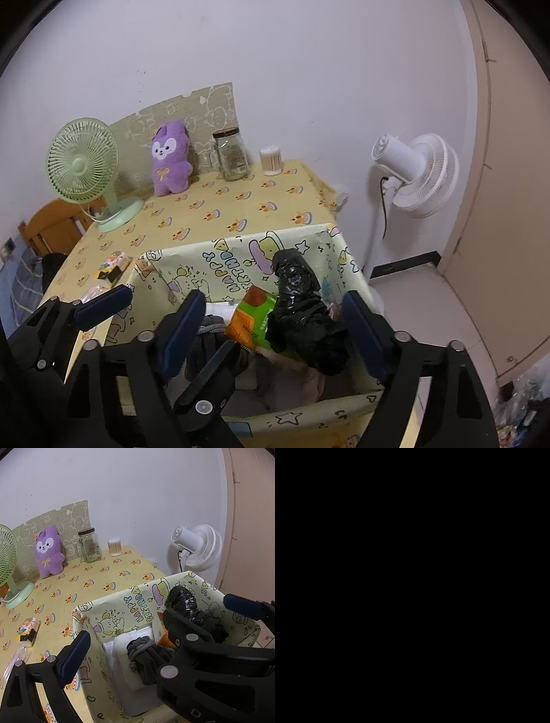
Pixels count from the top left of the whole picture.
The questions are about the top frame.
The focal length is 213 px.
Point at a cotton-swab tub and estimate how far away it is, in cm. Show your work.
Position in the image: (271, 160)
Edge pixels: (261, 164), (282, 158)
Size in the image = sqrt((282 - 261)**2 + (164 - 158)**2) = 22 px
True size ~ 5.7 cm
Distance = focal length * true size / size in the image = 213 * 5.7 / 22 = 55.2 cm
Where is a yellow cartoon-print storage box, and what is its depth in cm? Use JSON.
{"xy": [234, 255], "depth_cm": 19.0}
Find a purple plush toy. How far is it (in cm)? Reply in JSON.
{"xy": [170, 161], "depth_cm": 51.5}
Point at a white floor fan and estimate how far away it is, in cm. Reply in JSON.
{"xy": [415, 175], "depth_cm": 50.0}
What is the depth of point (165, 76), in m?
0.44
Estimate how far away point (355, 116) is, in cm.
57.1
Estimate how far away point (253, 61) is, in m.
0.45
